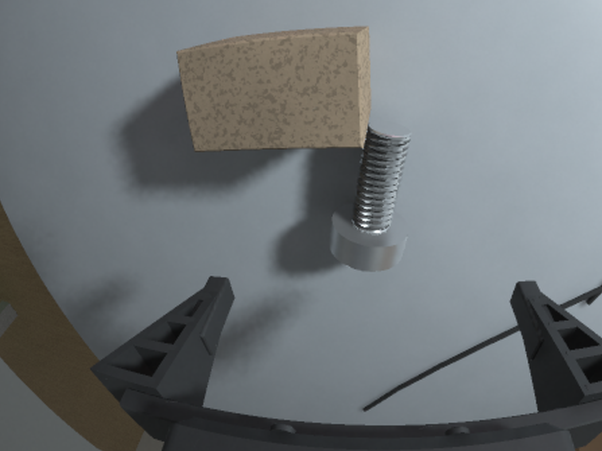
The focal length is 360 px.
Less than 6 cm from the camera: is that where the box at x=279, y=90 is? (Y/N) N
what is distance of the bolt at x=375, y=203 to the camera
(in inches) The depth is 6.1 in.
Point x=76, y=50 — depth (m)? 0.173 m, roughly.
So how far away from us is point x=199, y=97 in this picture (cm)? I'd estimate 11.7 cm.
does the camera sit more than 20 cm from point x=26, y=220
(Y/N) Y
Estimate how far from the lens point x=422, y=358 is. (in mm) Roughly 253 mm from the viewpoint.
